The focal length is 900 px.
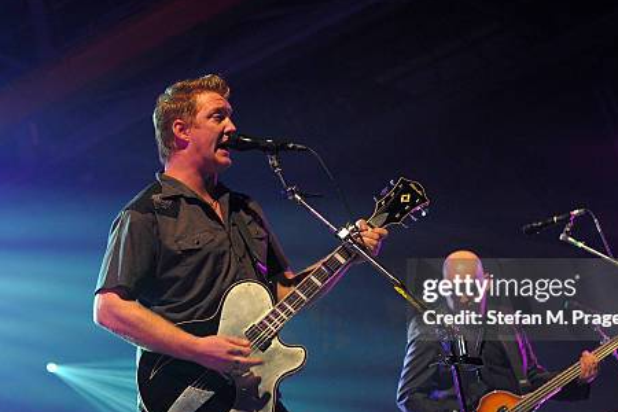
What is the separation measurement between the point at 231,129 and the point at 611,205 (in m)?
6.09

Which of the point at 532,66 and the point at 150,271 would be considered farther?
the point at 532,66

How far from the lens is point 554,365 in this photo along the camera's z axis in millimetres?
8034

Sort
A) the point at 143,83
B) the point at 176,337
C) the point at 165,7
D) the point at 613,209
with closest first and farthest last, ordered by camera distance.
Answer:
1. the point at 176,337
2. the point at 165,7
3. the point at 143,83
4. the point at 613,209

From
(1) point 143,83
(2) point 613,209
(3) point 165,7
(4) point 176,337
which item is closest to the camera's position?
(4) point 176,337

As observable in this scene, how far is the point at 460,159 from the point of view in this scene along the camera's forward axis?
8.59 metres

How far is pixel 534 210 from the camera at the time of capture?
862 centimetres

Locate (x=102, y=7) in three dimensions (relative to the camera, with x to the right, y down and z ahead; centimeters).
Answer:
(-154, -148, 674)

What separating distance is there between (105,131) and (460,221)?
3.48m

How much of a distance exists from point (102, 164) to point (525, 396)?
4091 mm

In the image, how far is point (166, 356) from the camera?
10.0ft

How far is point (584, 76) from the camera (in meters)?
7.63

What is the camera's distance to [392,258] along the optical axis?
331 inches

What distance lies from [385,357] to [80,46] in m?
3.96

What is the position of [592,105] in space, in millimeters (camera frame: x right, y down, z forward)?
(2594, -923, 8134)

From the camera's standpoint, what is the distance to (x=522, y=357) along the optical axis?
5955 millimetres

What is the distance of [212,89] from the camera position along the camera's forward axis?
3583mm

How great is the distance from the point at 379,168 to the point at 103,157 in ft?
8.31

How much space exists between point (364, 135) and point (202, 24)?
2.48 metres

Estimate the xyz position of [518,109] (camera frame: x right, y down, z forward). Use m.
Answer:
(1.93, -0.89, 8.23)

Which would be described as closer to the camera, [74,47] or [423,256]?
[74,47]

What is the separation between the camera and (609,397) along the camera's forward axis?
8.11 metres

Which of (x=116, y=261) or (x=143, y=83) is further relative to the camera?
(x=143, y=83)
